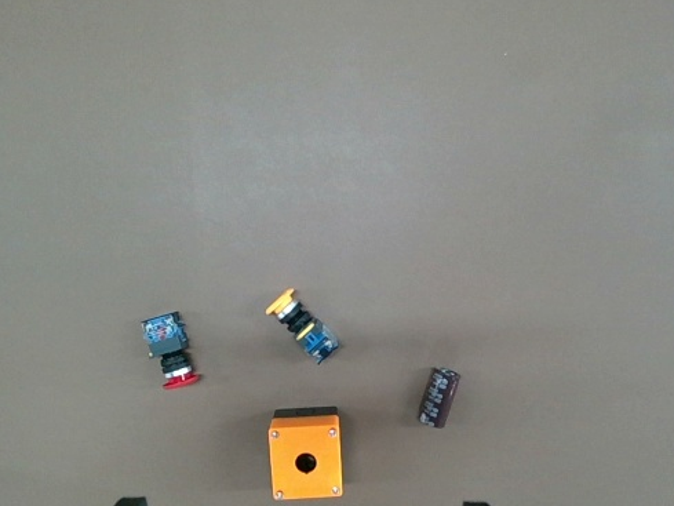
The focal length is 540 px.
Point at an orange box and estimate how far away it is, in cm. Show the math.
Location: (303, 434)
Opposite edges: (302, 408), (307, 499)
Span in the image = sqrt((307 - 302)**2 + (499 - 408)**2) = 91 px
Physical span ~ 9.5 cm
Depth = focal length * physical span / span in the image = 540 * 9.5 / 91 = 56.4 cm
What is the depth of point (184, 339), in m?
0.57
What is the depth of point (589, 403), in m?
0.61
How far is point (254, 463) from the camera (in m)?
0.61
